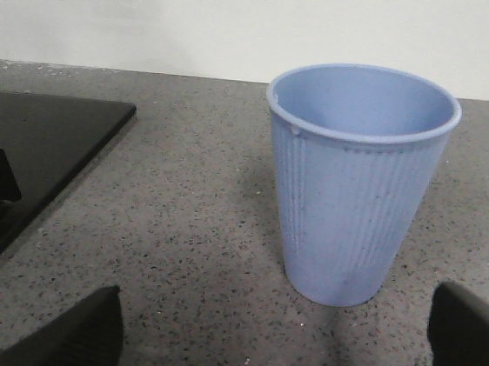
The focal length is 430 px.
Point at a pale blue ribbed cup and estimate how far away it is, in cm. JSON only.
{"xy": [335, 223], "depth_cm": 17.2}
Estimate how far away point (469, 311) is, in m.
0.09
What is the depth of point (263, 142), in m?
0.37
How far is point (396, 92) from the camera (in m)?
0.19
